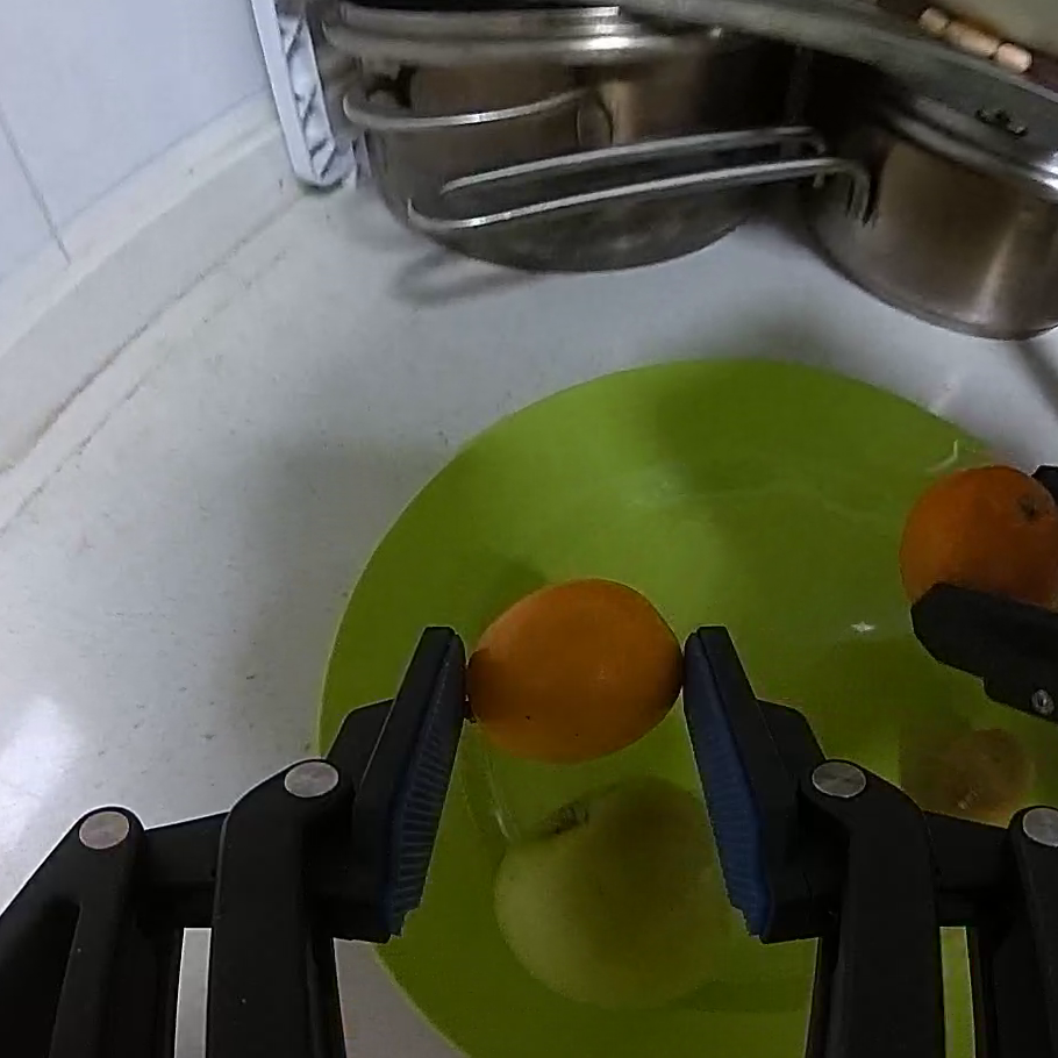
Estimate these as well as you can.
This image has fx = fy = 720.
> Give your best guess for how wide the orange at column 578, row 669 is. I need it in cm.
3.5 cm
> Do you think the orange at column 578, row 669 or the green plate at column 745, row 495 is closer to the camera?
the orange
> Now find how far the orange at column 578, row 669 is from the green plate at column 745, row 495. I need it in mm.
123 mm
